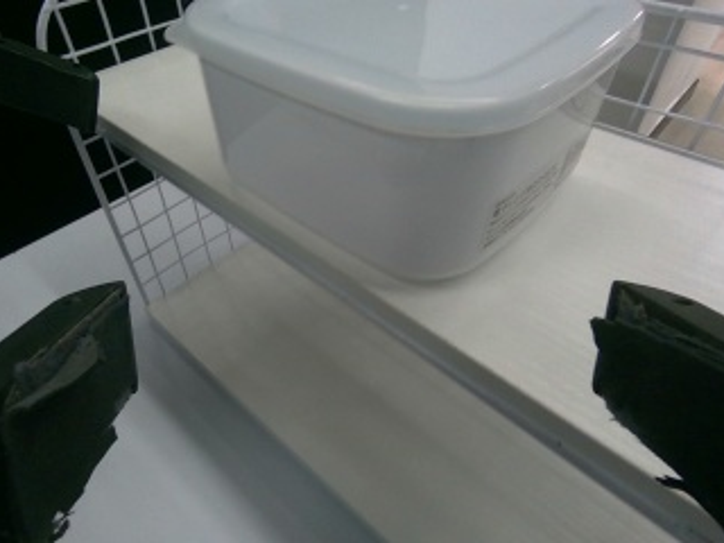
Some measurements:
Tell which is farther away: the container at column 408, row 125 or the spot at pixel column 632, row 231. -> spot at pixel column 632, row 231
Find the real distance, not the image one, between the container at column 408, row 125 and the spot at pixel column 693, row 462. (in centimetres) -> 8.2
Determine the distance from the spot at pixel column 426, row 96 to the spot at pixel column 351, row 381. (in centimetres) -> 26.3
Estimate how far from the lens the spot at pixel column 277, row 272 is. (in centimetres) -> 42.1
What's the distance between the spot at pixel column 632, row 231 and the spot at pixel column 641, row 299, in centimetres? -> 11.0
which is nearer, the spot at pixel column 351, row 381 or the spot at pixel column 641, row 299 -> spot at pixel column 641, row 299
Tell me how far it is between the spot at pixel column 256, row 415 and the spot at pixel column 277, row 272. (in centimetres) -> 13.4
